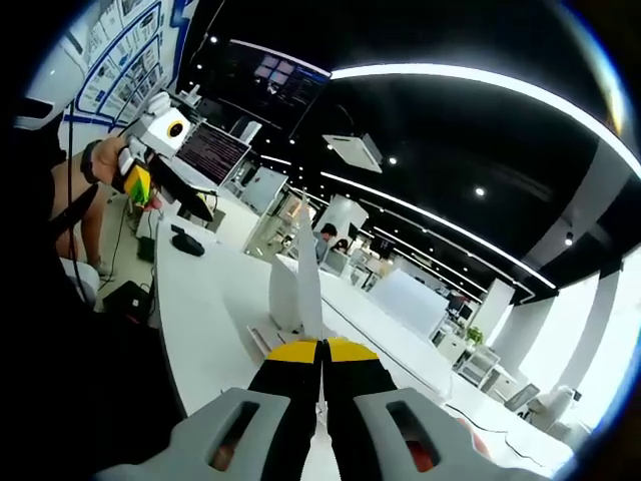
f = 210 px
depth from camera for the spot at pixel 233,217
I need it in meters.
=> Depth: 2.11 m.
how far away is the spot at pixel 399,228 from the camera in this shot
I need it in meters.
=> Somewhere near 4.85 m.
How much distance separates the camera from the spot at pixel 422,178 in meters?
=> It's about 3.51 m away.
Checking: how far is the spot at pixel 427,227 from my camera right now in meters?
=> I'd estimate 4.58 m.
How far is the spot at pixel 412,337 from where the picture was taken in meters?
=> Around 0.43 m.
